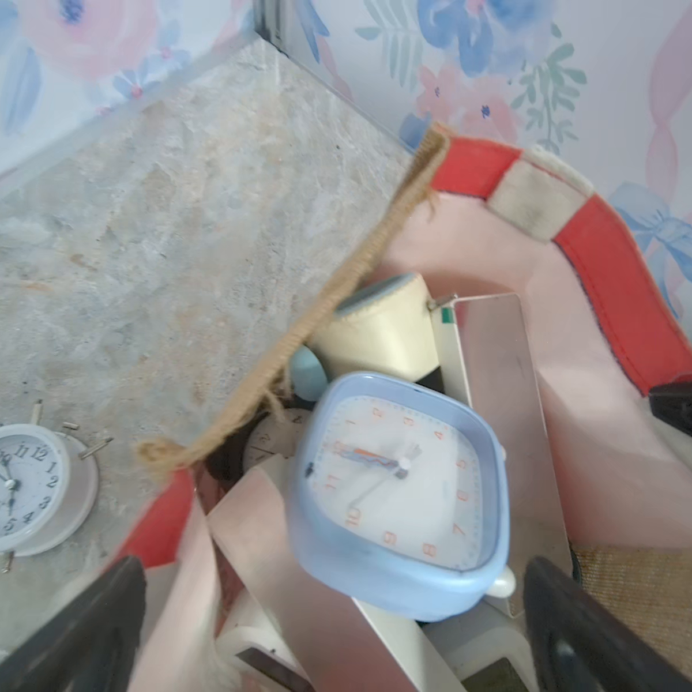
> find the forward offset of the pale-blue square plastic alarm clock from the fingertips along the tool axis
approx. 0.061 meters
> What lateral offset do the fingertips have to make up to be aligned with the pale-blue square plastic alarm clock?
0.026 meters right
